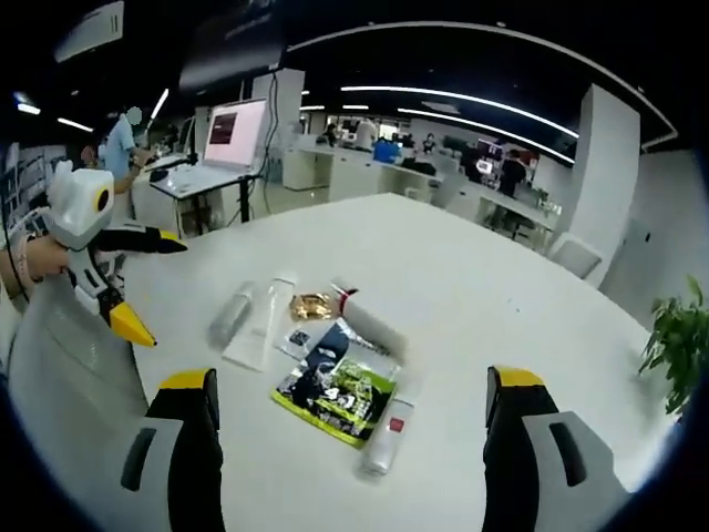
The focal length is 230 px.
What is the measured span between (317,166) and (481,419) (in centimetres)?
388.9

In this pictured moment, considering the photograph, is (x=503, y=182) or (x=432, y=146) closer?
(x=503, y=182)

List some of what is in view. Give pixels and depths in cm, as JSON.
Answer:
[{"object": "white red-capped tube", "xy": [388, 436], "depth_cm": 17.9}]

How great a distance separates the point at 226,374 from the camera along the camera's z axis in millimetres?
239

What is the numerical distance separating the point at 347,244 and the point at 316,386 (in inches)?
15.47

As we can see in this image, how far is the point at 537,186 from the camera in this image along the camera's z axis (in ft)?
10.640

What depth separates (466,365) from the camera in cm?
29.7

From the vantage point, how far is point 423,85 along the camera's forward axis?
3537 mm

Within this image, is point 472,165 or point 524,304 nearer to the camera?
point 524,304

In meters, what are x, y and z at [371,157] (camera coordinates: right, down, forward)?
(0.271, -1.417, 2.817)

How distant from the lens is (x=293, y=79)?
3.430 meters

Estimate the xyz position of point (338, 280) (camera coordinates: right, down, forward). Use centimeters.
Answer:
(-2.3, 2.7, 44.4)

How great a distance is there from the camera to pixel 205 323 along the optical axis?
11.84 inches

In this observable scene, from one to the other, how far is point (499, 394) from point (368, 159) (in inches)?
115.07

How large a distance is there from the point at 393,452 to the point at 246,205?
0.900 meters

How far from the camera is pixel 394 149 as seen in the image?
246.5 centimetres

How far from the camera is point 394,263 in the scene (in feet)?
1.750

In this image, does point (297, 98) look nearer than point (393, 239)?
No
